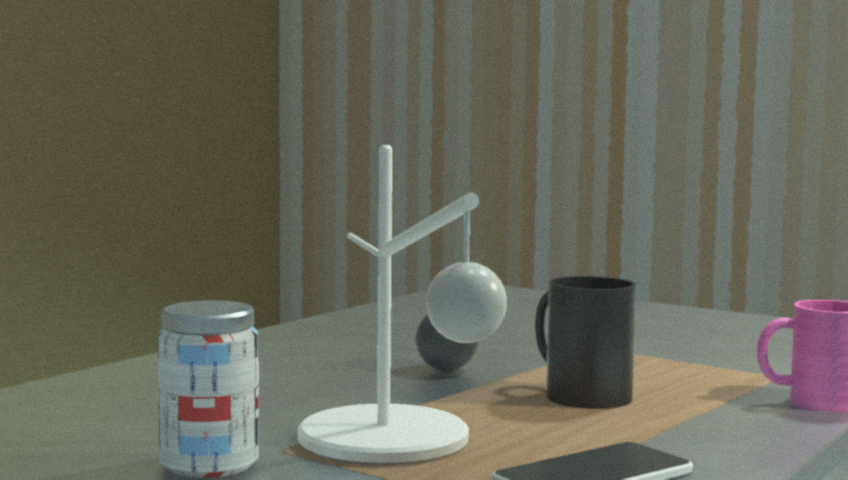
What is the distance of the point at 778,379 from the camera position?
3.871 ft

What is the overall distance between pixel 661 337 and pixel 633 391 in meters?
0.29

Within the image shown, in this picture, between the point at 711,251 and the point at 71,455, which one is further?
the point at 711,251

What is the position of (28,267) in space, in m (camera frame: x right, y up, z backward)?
(-1.360, -0.095, -4.245)

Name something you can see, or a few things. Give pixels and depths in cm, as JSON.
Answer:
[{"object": "ball", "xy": [466, 302], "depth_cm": 84.1}]

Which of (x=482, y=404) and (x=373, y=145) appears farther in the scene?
(x=373, y=145)

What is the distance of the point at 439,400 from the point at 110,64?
359.9 centimetres

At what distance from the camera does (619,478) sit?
3.027 feet

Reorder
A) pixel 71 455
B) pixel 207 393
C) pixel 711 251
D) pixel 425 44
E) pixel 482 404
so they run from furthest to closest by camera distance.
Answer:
1. pixel 425 44
2. pixel 711 251
3. pixel 482 404
4. pixel 71 455
5. pixel 207 393

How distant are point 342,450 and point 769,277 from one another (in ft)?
11.60

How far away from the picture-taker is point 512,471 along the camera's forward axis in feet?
3.07

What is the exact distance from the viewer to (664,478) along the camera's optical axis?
0.94 metres

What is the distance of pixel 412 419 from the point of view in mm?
1059

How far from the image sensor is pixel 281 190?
538.1 cm

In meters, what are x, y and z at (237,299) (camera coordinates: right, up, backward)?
(-0.785, -0.250, -5.198)

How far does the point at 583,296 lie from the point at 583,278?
7.8cm

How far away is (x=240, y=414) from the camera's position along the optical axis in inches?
37.09

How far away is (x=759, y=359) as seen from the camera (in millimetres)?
1178
